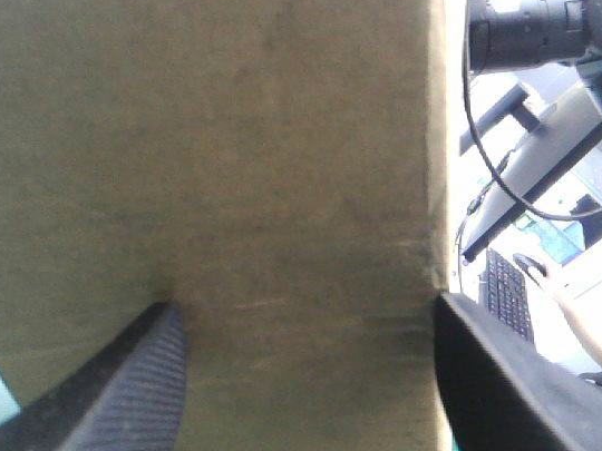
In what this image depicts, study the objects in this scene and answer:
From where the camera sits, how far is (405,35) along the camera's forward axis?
9.0 centimetres

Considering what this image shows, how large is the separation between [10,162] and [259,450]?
0.09 meters

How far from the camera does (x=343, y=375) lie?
0.13 m

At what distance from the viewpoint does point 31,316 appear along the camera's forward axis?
0.12m

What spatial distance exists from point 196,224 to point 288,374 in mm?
44

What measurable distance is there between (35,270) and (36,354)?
24mm

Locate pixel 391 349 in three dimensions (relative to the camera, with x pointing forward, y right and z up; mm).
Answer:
(125, 20, -28)

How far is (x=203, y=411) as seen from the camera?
13.7cm

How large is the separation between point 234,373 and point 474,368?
57 millimetres

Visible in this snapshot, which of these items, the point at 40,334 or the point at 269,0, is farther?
the point at 40,334

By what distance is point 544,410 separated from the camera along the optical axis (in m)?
0.07

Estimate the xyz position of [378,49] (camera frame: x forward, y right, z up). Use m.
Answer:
(0.091, 0.013, 0.030)

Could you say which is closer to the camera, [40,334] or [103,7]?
[103,7]

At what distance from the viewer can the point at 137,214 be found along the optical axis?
110 millimetres

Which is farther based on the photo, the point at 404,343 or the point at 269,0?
the point at 404,343

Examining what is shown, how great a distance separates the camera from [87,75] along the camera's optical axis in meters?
0.10

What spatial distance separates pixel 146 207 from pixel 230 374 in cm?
4.6

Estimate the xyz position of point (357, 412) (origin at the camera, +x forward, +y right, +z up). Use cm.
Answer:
(13.6, 1.3, -4.5)

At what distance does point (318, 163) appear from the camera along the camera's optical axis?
0.10m

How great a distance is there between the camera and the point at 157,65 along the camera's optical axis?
9.4cm

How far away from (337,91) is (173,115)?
3.0cm
